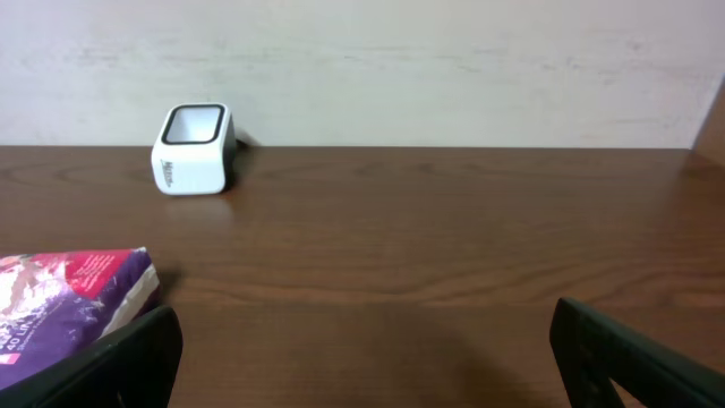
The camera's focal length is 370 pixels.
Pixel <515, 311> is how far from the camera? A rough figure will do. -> ~12 inches.
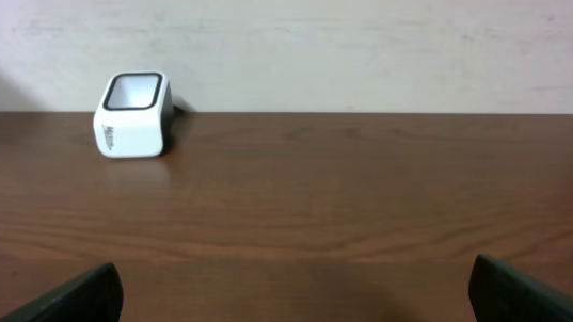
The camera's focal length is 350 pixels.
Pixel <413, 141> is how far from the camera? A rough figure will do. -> ~20 inches.
